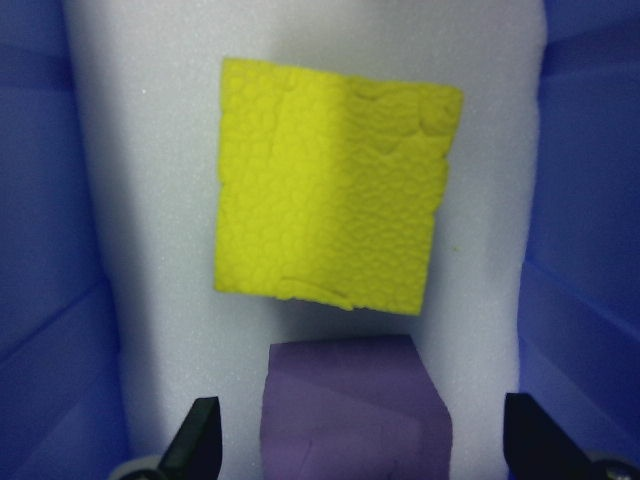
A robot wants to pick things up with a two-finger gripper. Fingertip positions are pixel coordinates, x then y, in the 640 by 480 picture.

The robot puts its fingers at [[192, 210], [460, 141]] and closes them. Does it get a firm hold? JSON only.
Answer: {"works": true}

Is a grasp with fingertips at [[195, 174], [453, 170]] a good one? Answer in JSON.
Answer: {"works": true}

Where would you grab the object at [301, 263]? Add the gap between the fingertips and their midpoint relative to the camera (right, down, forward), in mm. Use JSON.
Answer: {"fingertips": [[195, 166], [448, 198]], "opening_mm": 80, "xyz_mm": [0, -18, 145]}

